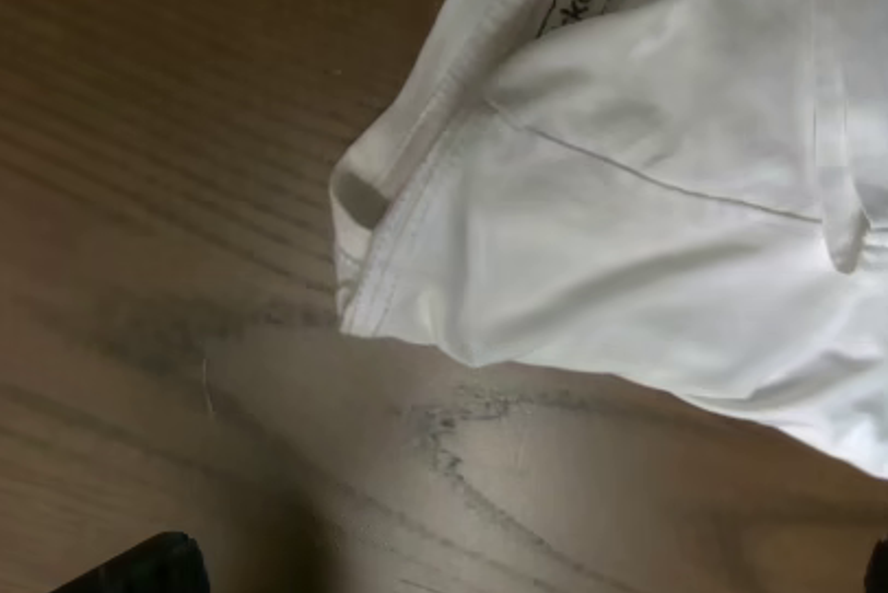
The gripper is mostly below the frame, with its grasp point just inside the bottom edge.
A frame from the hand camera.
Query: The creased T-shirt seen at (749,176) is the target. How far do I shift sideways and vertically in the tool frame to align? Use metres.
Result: right by 0.058 m / up by 0.021 m
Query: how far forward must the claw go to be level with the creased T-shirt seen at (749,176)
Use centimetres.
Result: 12.0 cm
